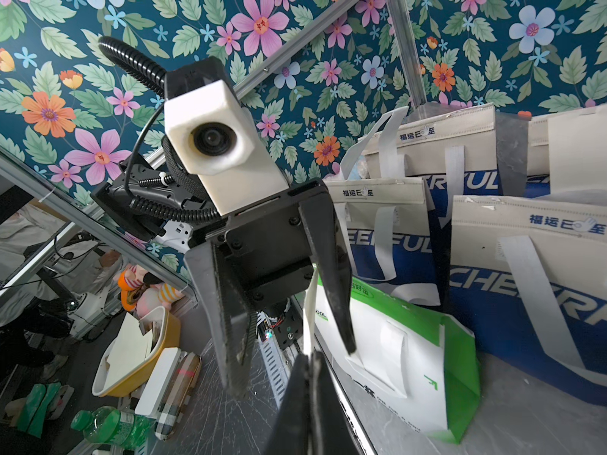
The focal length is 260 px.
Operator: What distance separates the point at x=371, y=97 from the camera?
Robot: approx. 83.7 cm
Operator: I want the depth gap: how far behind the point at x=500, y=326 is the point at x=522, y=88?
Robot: approx. 30.6 cm
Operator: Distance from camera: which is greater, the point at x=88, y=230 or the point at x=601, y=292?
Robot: the point at x=88, y=230
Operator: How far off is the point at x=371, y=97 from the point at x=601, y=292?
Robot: approx. 75.8 cm
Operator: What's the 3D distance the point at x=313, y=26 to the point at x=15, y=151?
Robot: approx. 74.7 cm
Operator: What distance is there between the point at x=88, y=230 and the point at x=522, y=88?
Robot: approx. 115.5 cm
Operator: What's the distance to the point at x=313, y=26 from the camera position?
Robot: approx. 65.4 cm
